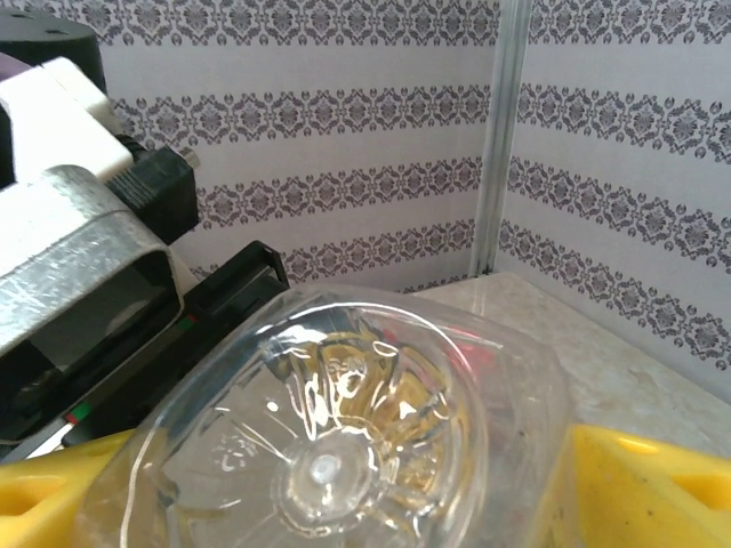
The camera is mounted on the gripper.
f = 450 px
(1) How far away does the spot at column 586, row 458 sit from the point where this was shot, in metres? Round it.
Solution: 0.09
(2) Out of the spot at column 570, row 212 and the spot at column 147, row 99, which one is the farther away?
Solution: spot at column 570, row 212
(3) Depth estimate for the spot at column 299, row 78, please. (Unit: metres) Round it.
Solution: 0.69
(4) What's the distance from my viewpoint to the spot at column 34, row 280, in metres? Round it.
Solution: 0.07
